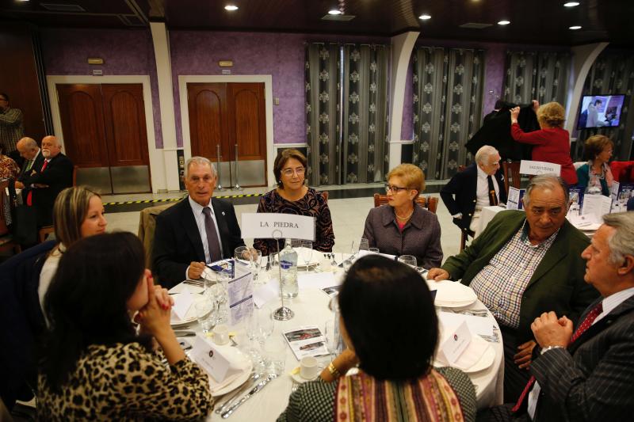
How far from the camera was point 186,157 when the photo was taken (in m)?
7.95

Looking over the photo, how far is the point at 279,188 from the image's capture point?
321cm

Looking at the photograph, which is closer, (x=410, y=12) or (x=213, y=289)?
(x=213, y=289)

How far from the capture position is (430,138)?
903cm

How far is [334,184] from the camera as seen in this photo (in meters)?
8.91

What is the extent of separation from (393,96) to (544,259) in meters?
6.77

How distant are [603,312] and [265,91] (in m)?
7.50

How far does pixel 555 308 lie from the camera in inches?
80.0

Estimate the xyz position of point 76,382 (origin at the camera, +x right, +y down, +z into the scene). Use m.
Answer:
(-0.65, 0.46, 1.07)

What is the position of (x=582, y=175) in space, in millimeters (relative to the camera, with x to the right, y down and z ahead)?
(3164, -424, 4719)

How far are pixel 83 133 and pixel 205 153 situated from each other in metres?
2.27

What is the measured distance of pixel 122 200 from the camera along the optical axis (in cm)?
755

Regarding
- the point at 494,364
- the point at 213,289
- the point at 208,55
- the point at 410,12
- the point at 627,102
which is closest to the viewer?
the point at 494,364

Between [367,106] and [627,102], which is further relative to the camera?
[627,102]

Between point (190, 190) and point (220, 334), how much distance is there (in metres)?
1.33

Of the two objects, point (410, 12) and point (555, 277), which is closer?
point (555, 277)

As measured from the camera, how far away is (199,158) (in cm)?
270

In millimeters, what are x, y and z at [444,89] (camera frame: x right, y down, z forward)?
(2834, -2702, 8836)

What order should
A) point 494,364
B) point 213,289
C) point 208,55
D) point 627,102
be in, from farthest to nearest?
point 627,102 > point 208,55 > point 213,289 > point 494,364

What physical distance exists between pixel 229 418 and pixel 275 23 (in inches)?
279

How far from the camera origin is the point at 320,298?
2.05 m

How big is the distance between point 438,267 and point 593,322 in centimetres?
123

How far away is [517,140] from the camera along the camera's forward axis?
16.1ft
